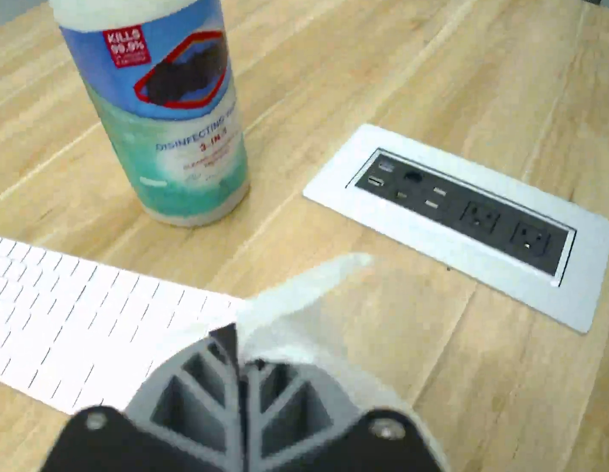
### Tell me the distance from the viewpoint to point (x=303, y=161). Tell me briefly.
In camera coordinates, point (x=303, y=161) has a depth of 407 mm.

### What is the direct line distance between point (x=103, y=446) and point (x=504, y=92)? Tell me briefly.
The direct distance between point (x=103, y=446) and point (x=504, y=92) works out to 519 mm.

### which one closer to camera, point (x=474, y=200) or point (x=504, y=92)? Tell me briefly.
In the comparison between point (x=474, y=200) and point (x=504, y=92), the closer to the camera is point (x=474, y=200).

